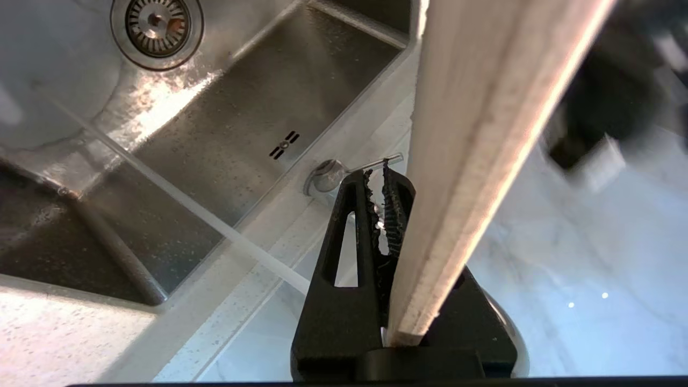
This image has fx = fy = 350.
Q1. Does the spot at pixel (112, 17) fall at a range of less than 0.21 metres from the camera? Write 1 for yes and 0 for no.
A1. 0

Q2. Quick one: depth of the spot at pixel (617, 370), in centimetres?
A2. About 44.7 centimetres from the camera.

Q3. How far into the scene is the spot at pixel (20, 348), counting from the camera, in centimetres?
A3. It's roughly 26.8 centimetres from the lens.

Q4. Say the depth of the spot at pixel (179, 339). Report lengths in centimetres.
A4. Depth: 45.3 centimetres.

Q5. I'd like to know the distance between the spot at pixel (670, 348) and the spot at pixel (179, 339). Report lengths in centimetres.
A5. About 66.6 centimetres, straight-line.

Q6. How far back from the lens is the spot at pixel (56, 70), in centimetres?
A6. About 35.6 centimetres.

